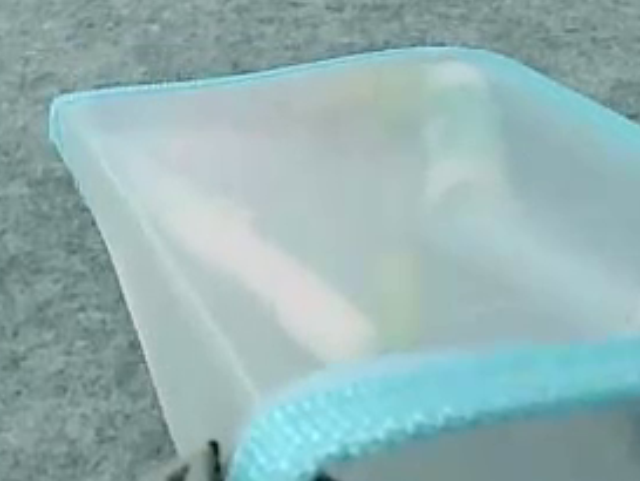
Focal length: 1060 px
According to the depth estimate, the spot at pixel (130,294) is 10.5in from the camera.
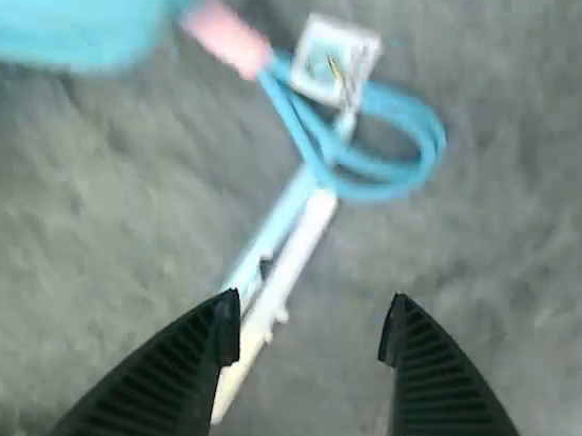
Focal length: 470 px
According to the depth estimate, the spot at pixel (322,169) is 8.2in from the camera.
